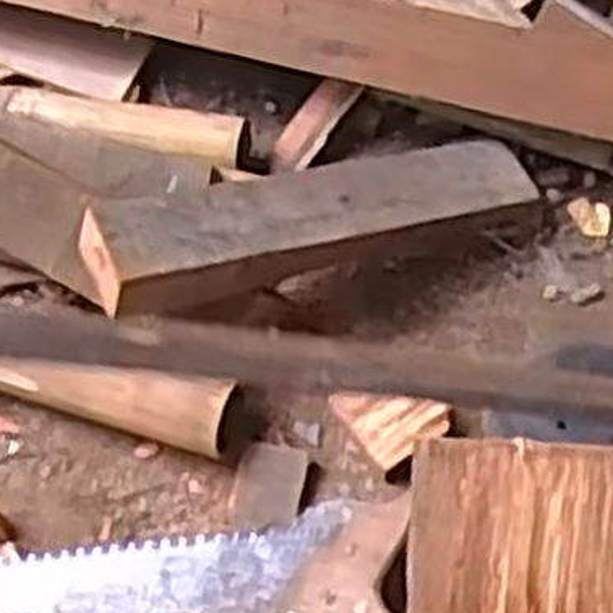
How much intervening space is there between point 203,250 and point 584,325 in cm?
26.8

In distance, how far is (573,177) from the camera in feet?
2.948

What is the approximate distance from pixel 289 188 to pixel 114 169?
13.5 centimetres

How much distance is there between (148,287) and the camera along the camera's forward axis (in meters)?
0.732

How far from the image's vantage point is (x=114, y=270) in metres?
0.734

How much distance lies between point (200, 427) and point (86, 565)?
0.104m

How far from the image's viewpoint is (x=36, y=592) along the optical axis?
28.68 inches

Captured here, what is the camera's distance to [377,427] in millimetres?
792

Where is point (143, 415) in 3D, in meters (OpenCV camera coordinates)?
(-0.098, 0.065, 0.773)

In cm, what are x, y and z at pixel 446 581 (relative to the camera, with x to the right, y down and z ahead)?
(3.9, 7.5, 35.9)

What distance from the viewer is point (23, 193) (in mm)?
807

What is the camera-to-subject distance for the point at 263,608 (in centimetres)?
68.1

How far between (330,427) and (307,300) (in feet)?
0.309

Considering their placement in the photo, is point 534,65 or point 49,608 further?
point 534,65

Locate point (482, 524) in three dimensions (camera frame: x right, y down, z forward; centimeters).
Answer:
(4.9, 6.0, 36.2)

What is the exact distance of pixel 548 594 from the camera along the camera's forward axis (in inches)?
14.33

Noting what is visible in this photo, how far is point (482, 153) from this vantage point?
86.4cm

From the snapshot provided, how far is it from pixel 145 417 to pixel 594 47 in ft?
1.223

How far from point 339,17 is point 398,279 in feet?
0.601
